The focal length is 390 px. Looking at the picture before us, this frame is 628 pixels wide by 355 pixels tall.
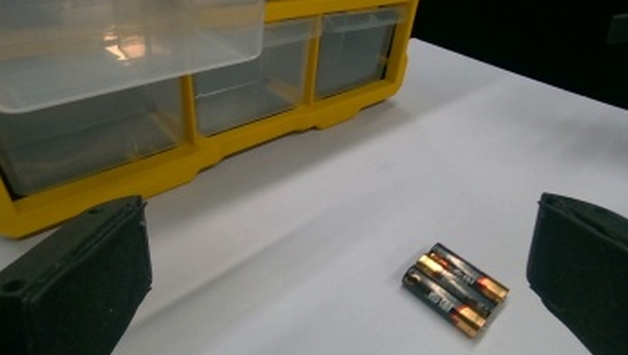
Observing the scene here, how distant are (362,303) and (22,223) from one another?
0.673ft

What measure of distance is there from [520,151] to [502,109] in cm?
9.6

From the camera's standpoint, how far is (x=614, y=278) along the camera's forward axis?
0.070 metres

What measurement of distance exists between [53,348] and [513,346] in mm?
228

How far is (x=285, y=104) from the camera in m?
0.354

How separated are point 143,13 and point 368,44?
28.3cm

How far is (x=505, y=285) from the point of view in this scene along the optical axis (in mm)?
252

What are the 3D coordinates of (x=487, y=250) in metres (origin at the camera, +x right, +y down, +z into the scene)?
(0.120, 0.051, 0.276)

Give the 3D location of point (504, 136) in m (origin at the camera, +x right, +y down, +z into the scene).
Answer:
(0.197, -0.042, 0.416)

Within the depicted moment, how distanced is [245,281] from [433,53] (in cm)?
50.9

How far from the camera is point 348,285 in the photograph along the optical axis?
23.8 cm

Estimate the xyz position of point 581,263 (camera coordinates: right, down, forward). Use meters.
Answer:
(0.051, 0.016, 0.076)

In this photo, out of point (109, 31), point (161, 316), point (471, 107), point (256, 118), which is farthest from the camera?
point (471, 107)

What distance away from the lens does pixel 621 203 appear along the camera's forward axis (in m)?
0.338

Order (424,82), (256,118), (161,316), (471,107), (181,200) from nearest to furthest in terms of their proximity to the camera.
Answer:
(161,316) → (181,200) → (256,118) → (471,107) → (424,82)

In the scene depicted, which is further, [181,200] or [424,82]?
[424,82]

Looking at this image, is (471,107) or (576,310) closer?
(576,310)

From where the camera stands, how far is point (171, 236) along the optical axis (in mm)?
252

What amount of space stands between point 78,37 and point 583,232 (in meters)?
0.158

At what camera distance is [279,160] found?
0.335m

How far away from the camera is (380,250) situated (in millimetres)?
264

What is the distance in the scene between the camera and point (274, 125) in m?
0.342

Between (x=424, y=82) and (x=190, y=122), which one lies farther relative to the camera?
(x=424, y=82)
